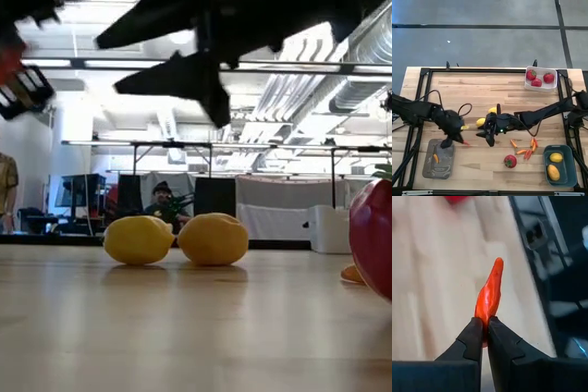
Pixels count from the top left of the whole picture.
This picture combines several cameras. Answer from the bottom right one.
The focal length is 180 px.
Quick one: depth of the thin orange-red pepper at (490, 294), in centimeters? 11.0 cm
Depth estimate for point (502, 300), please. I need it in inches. 11.8 in
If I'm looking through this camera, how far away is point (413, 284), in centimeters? 22.8 cm
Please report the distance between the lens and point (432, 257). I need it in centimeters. 25.4 cm
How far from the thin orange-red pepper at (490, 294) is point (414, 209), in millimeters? 234 mm
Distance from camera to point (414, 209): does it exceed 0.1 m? yes
